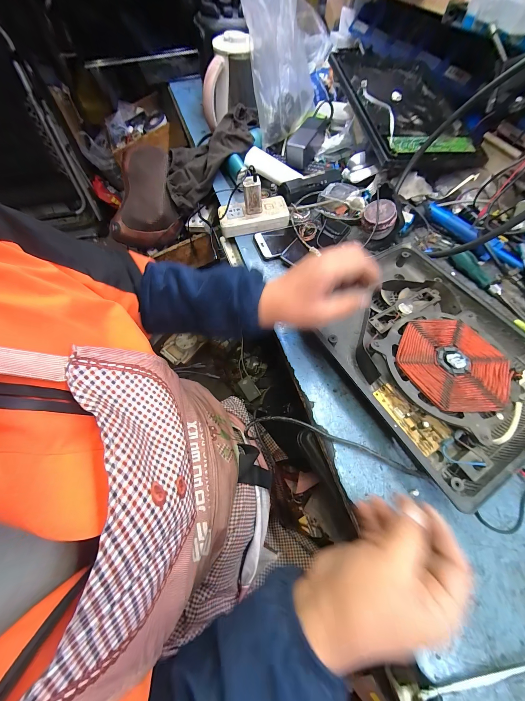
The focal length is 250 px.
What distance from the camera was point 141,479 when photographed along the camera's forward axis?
0.552 feet

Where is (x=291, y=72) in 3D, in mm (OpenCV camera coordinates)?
(73, -703, 626)

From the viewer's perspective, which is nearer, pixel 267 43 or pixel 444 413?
pixel 444 413

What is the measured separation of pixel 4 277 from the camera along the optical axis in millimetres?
177

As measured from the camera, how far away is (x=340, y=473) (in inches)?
12.73

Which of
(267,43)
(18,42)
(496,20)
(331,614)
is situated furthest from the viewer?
(18,42)

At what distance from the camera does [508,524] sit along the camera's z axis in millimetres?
299

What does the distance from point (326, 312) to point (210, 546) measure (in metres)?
0.30

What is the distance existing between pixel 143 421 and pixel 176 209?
0.68m

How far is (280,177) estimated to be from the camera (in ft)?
2.04

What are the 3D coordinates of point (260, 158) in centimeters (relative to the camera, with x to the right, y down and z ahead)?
(-0.4, -47.5, 61.1)

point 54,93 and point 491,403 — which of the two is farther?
point 54,93

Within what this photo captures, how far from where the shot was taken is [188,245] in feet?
2.36

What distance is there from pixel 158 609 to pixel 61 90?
2.20 metres

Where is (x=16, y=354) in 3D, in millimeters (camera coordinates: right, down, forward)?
(-157, 3, 158)

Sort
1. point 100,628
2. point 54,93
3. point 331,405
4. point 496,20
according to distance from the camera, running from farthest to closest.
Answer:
1. point 54,93
2. point 496,20
3. point 331,405
4. point 100,628

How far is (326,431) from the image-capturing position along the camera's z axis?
34.8 centimetres

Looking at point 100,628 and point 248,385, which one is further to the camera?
point 248,385

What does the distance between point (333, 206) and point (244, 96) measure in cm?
38.9

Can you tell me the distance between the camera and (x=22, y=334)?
17.6 centimetres

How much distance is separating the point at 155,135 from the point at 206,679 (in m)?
1.53

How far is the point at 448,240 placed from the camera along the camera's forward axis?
550 mm

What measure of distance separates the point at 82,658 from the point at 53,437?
0.13 metres
